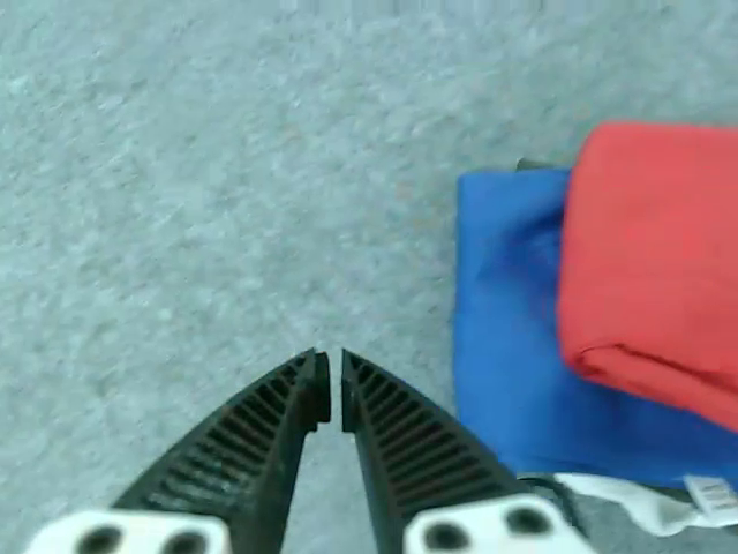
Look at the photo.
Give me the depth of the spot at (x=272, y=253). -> 29.2 cm
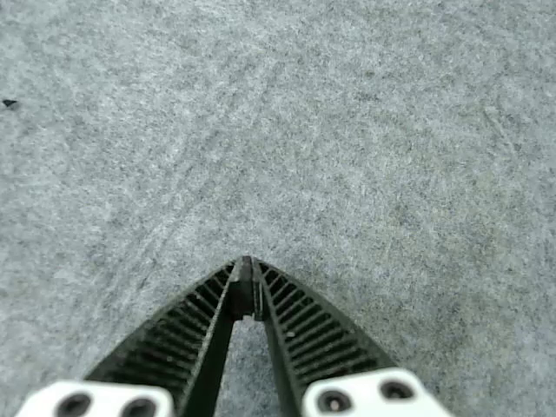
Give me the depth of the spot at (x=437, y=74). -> 19.1 cm
